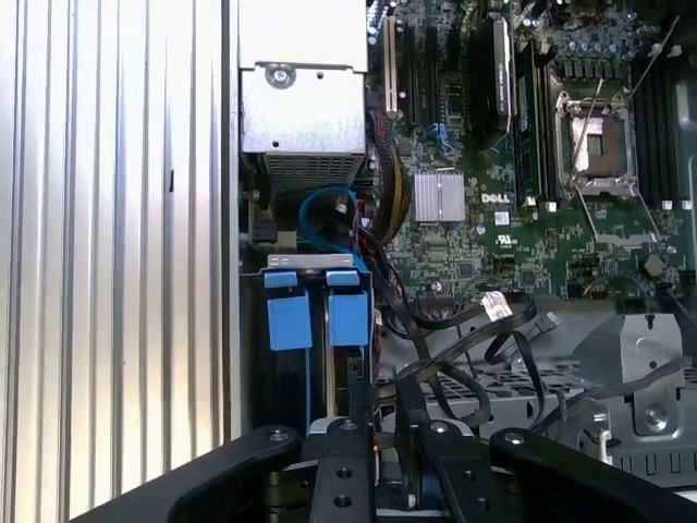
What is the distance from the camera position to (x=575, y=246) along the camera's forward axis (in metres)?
0.387

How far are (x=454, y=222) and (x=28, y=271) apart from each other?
1.169 ft

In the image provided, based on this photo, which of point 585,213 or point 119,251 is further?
point 585,213

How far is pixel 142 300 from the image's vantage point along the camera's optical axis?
0.360 m

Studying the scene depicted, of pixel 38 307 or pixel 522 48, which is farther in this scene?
pixel 522 48

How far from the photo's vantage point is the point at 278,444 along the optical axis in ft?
0.344

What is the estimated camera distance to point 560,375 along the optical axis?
35.9 centimetres

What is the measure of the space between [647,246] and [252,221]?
1.194 ft

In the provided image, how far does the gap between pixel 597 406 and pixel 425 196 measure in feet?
0.658

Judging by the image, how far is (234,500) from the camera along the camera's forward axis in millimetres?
95

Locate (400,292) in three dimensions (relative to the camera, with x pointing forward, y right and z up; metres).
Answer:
(0.360, 0.042, -0.022)

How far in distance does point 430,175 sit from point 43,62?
34.2 cm

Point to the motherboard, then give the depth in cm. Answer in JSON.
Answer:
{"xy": [523, 185], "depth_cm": 37.2}

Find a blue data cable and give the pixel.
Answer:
[304,215]

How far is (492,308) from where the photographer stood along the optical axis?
0.814 ft

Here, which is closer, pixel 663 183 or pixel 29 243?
pixel 29 243

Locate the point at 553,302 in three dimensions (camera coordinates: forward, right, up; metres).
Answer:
(0.388, 0.185, -0.032)

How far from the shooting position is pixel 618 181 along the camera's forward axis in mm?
390

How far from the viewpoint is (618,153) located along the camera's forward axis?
1.291 ft
